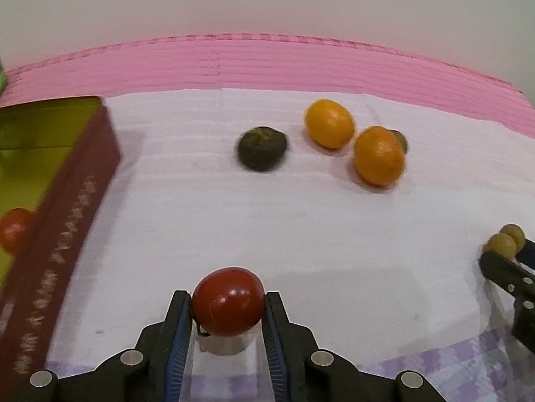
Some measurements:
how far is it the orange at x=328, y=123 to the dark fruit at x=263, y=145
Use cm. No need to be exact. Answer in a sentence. Going straight from the orange at x=328, y=123 to the dark fruit at x=263, y=145 covers 5 cm.
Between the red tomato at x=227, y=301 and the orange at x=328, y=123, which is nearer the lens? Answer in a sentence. Comparing how far the orange at x=328, y=123 and the red tomato at x=227, y=301 are from the camera, the nearer is the red tomato.
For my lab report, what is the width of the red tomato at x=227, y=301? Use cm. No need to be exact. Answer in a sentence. The physical width of the red tomato at x=227, y=301 comes out to 3 cm.
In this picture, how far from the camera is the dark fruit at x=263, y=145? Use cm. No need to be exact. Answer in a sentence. The dark fruit at x=263, y=145 is at a depth of 20 cm.
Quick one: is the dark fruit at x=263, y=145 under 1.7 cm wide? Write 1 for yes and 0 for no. 0
